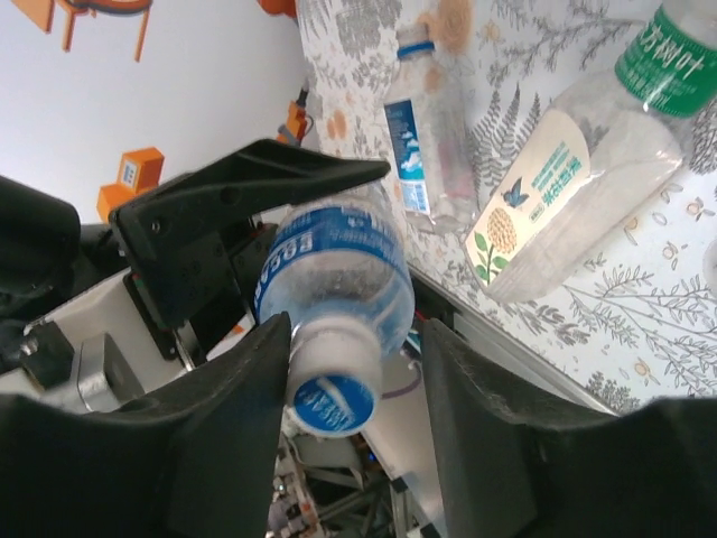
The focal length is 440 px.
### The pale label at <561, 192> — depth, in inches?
8.5 inches.

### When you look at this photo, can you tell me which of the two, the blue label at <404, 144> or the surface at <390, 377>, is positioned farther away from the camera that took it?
The surface at <390, 377>.

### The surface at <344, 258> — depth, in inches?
6.4 inches.

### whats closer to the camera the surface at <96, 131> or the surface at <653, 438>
The surface at <653, 438>.

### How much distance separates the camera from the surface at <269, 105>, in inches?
28.1 inches.

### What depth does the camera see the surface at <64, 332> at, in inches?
6.8 inches.

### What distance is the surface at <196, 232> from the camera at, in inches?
7.5 inches.

